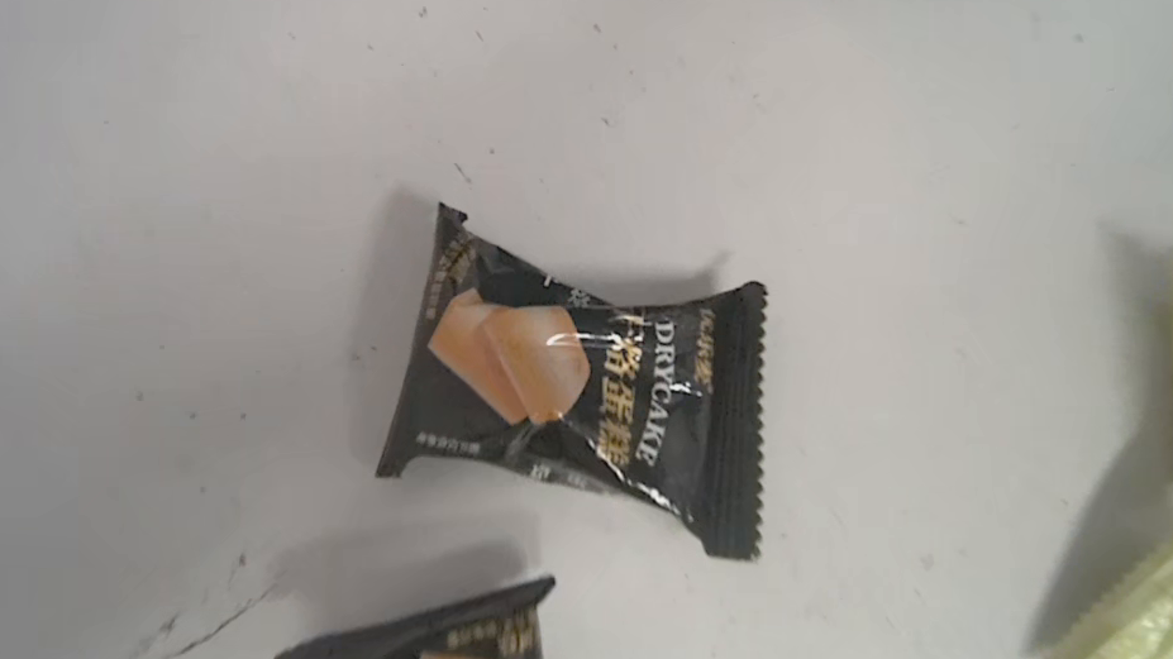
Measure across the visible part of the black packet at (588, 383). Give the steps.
Actual size ≈ 7.9 cm
Endpoints: (413, 341), (759, 424)
Apparent size = √((759 - 413)² + (424 - 341)²) = 356 px
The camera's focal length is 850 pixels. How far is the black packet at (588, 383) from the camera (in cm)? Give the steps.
Depth = focal length × actual size / apparent size = 850 × 7.9 / 356 = 18.9 cm
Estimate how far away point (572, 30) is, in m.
0.22
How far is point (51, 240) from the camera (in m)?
0.20
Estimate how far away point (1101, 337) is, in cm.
21.5
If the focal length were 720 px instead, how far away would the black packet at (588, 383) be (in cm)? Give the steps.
Depth = focal length × actual size / apparent size = 720 × 7.9 / 356 = 16.0 cm
